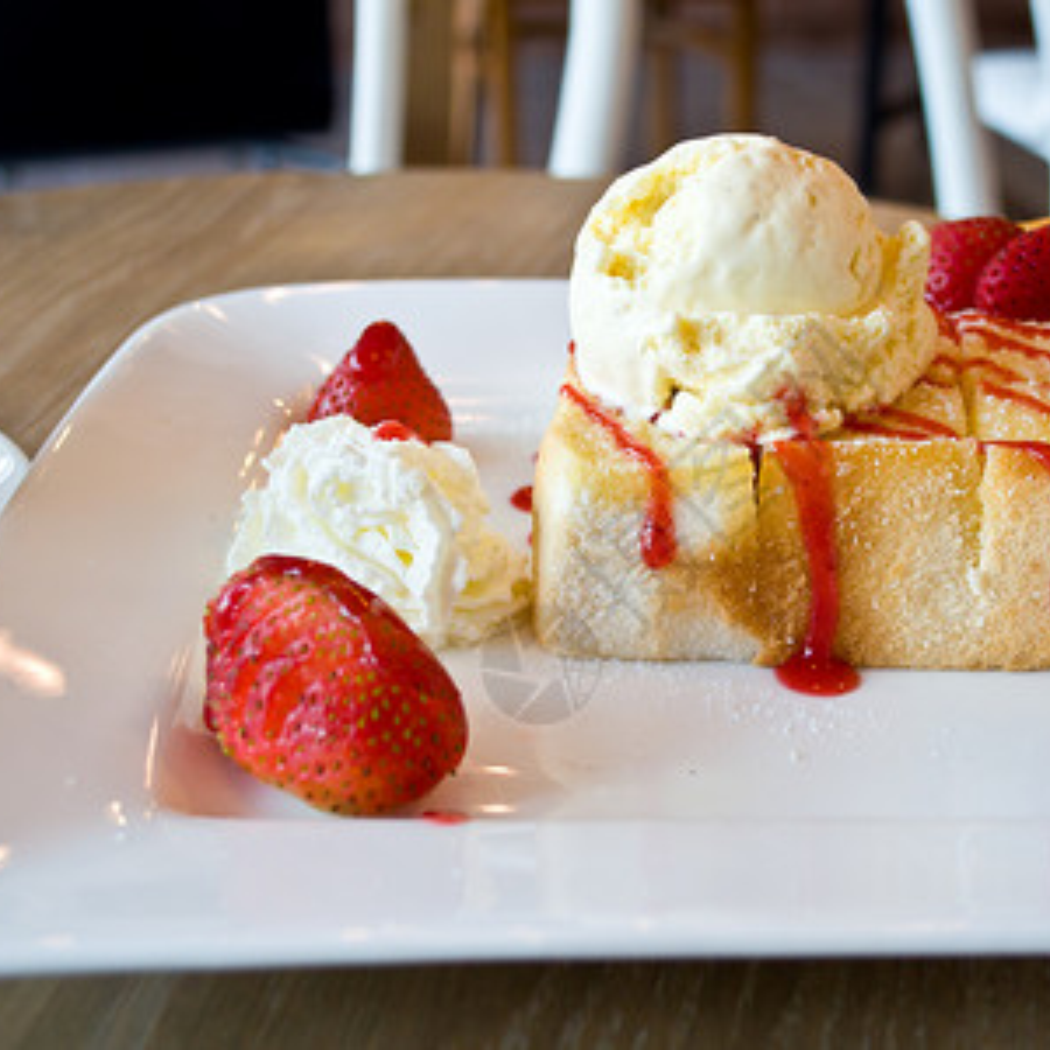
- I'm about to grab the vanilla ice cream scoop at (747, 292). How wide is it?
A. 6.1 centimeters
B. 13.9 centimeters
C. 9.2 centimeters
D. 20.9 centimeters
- A. 6.1 centimeters
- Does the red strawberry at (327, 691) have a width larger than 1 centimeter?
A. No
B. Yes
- B. Yes
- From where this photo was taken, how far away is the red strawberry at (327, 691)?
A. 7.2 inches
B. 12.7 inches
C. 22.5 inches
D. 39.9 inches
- B. 12.7 inches
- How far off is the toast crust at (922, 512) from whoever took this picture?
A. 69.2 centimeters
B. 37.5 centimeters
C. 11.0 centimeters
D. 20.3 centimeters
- B. 37.5 centimeters
